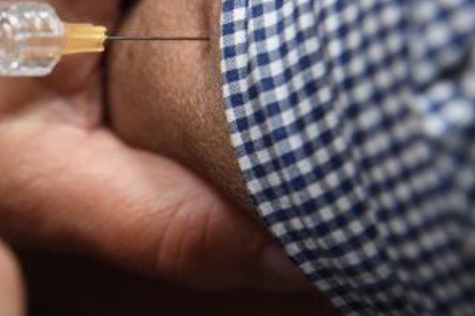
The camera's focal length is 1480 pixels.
The syringe needle has a depth from the camera of 20 centimeters.
